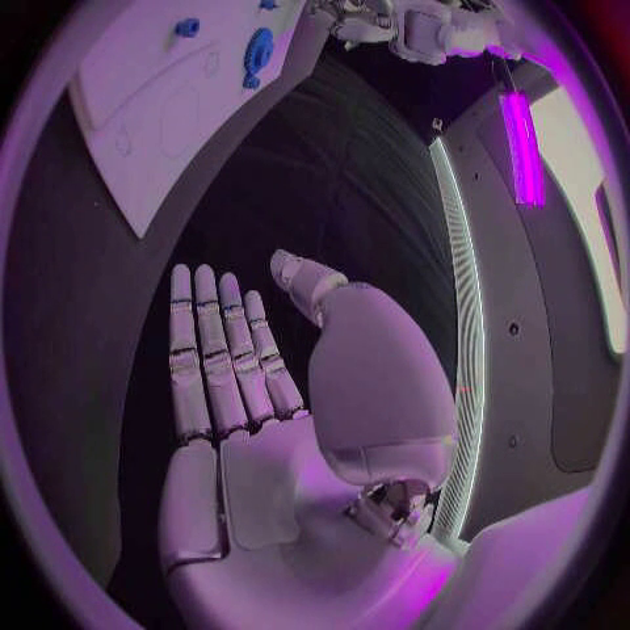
<question>What's the depth of the surface at x=215, y=232 in this frame? Round it. Say it as you would aloud.</question>
<answer>twenty-four centimetres</answer>
<question>Which is closer to where the photo was taken from, the surface at x=169, y=184 or the surface at x=198, y=213?</question>
<answer>the surface at x=169, y=184</answer>
<question>Straight-line distance, the surface at x=223, y=190 to the surface at x=215, y=232? Round it. Say it as you would aloud.</question>
<answer>seven centimetres</answer>
